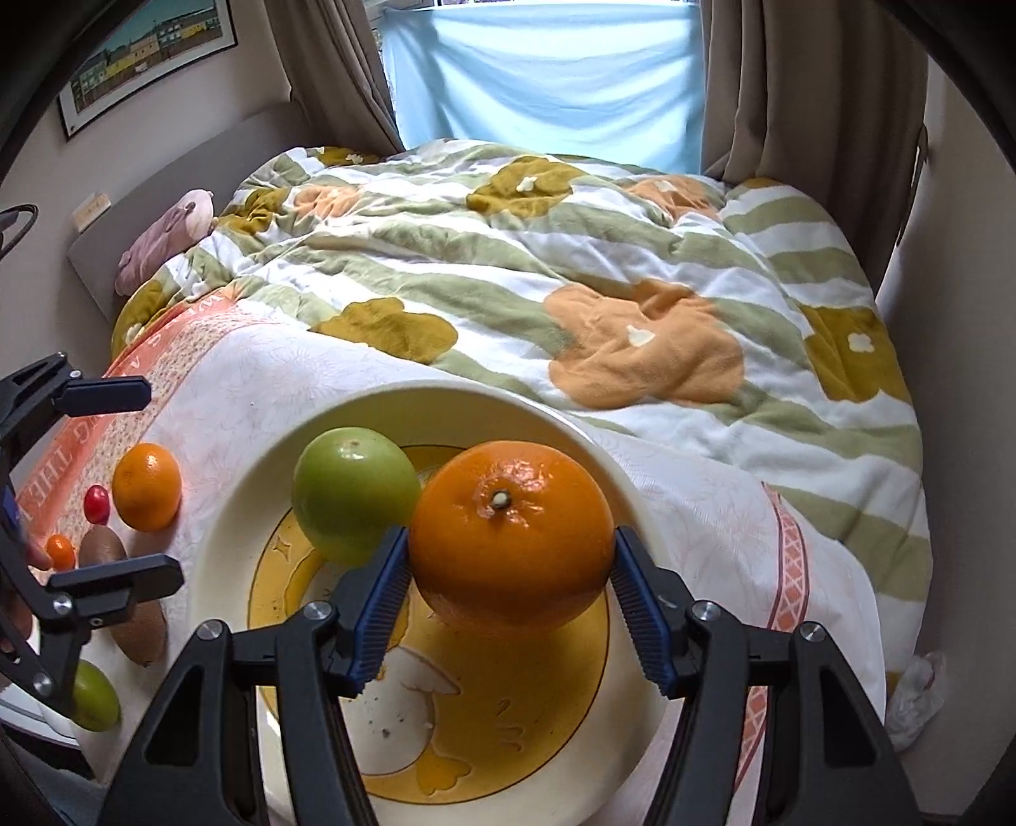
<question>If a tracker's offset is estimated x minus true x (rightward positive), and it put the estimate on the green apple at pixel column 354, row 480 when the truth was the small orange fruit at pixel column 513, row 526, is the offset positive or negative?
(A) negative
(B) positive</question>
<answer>A</answer>
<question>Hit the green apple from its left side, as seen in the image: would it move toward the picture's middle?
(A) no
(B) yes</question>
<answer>B</answer>
